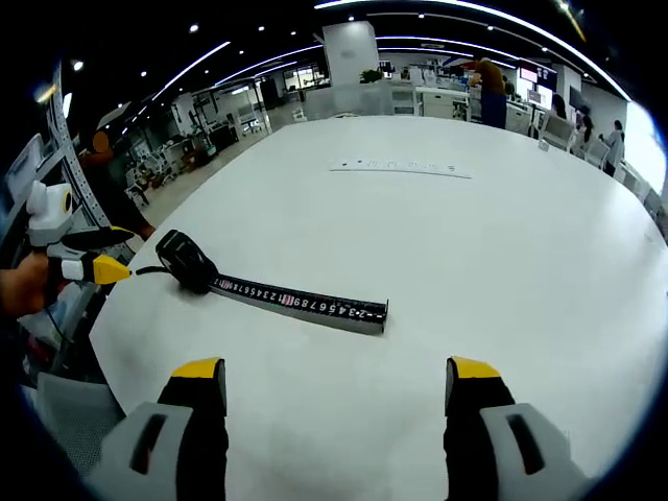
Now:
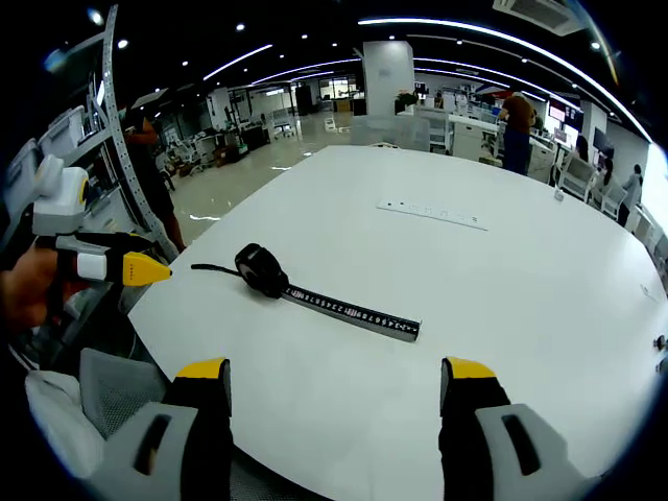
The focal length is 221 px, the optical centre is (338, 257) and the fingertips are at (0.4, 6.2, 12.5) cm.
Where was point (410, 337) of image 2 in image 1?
[372, 326]
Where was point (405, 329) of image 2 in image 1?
[362, 316]
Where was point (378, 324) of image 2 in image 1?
[323, 312]
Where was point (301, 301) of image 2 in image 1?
[229, 292]
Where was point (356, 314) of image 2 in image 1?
[293, 302]
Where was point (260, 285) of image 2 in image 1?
[187, 280]
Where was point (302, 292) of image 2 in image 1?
[230, 281]
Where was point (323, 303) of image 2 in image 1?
[252, 291]
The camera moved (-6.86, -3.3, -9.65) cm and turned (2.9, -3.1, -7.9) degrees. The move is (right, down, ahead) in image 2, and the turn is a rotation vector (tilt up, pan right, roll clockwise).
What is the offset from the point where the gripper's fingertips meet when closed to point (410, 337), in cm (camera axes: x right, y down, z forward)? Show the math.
Same point in image 1: (372, 326)
Lens distortion: too large to triangulate
Estimated depth ≈ 28.4 cm
Right of the camera ≈ 10.1 cm
Down from the camera ≈ 11.1 cm
Offset = (right, down, depth) − fingertips = (10.1, 11.1, 28.4) − (0.4, 6.2, 12.5) = (9.7, 4.9, 15.9) cm
Between the fingers? no
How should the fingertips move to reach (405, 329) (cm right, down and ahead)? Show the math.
Same point in image 1: (362, 316)
Lens distortion: too large to triangulate
Estimated depth ≈ 28.8 cm
Right of the camera ≈ 9.4 cm
Down from the camera ≈ 10.0 cm
Offset = (right, down, depth) − fingertips = (9.4, 10.0, 28.8) − (0.4, 6.2, 12.5) = (9.0, 3.8, 16.3) cm
Between the fingers? no
